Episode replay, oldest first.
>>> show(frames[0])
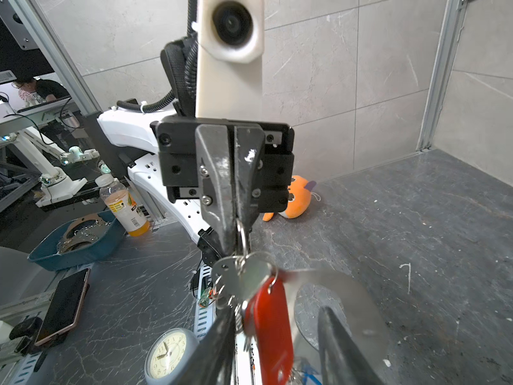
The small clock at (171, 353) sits 36.8 cm from the camera.
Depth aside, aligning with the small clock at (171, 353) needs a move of 17.7 cm left and 30.8 cm down.
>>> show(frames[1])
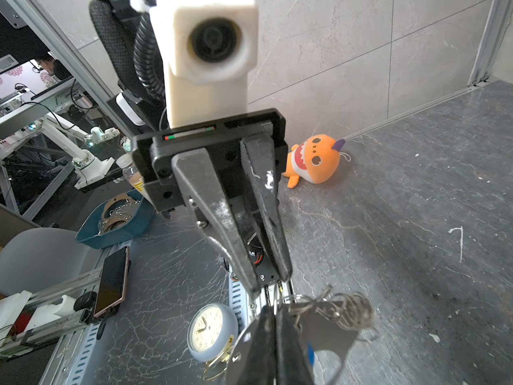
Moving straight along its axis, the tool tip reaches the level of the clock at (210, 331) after 17.4 cm.
